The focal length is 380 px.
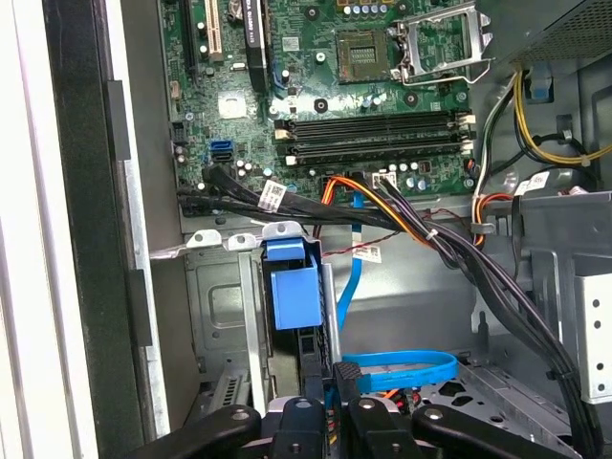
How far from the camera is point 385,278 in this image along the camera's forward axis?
13.21 inches

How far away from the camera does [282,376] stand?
0.17 meters

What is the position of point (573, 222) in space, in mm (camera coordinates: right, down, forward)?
(157, -7, 219)

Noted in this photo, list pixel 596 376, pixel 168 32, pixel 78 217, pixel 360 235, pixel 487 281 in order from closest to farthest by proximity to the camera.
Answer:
1. pixel 78 217
2. pixel 596 376
3. pixel 487 281
4. pixel 360 235
5. pixel 168 32

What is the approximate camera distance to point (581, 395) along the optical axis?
18.1 centimetres

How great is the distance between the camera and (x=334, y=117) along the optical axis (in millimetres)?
310

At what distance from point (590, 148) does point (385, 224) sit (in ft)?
0.72

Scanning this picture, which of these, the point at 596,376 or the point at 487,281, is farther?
the point at 487,281

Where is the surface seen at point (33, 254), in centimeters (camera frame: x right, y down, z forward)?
(-10.1, 0.8, 14.0)

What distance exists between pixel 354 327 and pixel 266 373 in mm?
170

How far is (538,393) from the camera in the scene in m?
0.27

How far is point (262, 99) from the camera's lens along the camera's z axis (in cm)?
30.5

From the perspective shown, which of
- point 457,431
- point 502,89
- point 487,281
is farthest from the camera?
point 502,89

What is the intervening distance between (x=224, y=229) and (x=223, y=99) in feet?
0.34

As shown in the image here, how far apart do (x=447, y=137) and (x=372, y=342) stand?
18.6 cm

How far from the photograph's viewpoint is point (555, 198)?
225 mm

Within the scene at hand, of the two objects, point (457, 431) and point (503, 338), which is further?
point (503, 338)

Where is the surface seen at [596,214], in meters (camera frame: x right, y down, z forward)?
(0.158, -0.010, 0.203)

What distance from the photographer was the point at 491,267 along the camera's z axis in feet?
0.81

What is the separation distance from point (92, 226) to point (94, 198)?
11 mm

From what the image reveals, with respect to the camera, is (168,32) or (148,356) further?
(168,32)

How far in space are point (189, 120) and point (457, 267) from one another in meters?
0.23

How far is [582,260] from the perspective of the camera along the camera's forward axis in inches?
8.47
